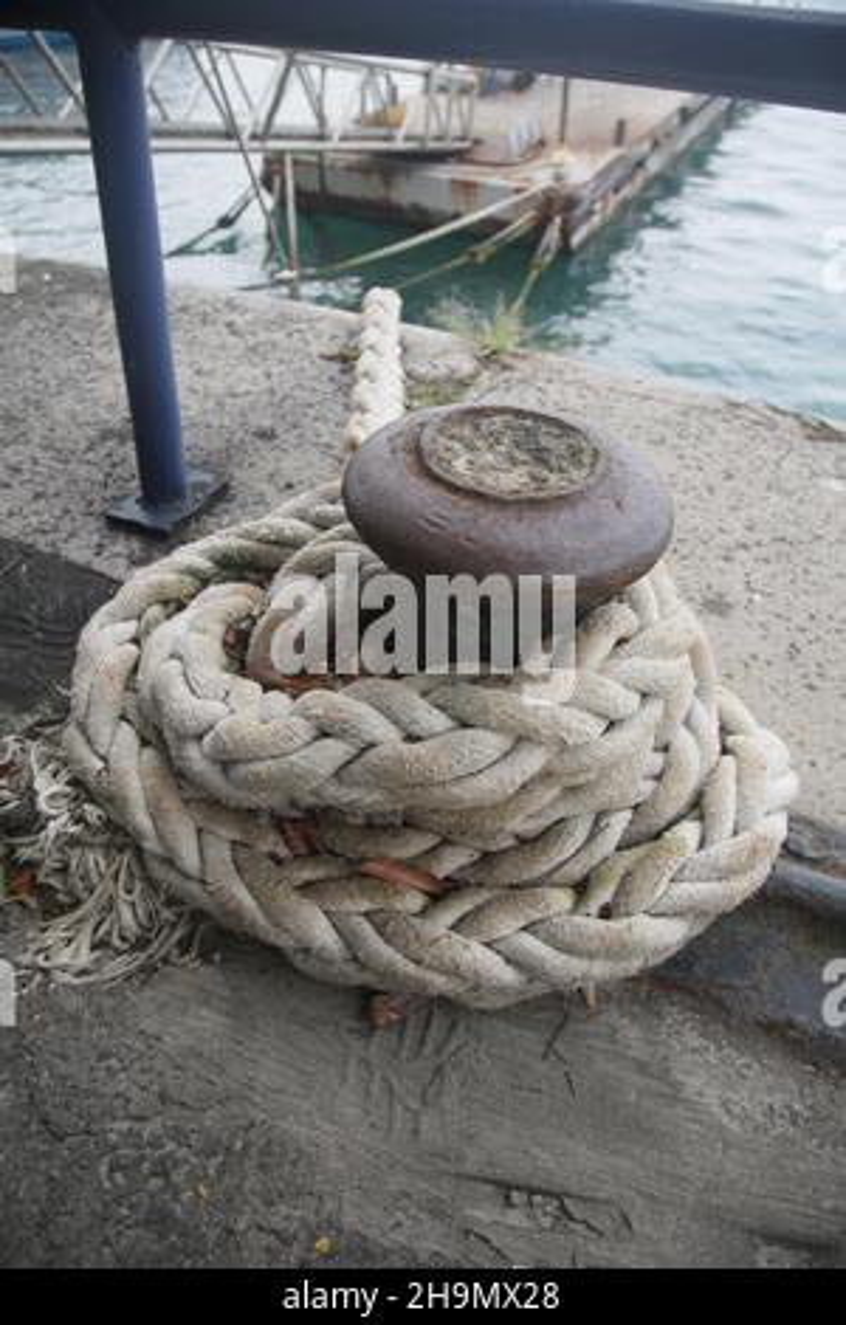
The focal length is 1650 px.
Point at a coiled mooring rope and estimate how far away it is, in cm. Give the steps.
Position in the image: (421, 776)
Opposite edges: (77, 686), (771, 861)
Size in pixels = √((771 − 77)² + (861 − 686)²) = 716 px
Physical size ≈ 86.9 cm
Depth = focal length × physical size ÷ size in pixels = 1650 × 86.9 ÷ 716 = 200.3 cm
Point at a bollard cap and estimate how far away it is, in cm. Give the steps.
Position in the image: (509, 500)
Opposite edges: (345, 477), (672, 522)
Size in pixels = √((672 − 345)² + (522 − 477)²) = 330 px
Physical size ≈ 38.6 cm
Depth = focal length × physical size ÷ size in pixels = 1650 × 38.6 ÷ 330 = 193.0 cm
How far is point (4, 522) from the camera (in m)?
2.770
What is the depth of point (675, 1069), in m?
2.041
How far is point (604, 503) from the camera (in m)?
1.934
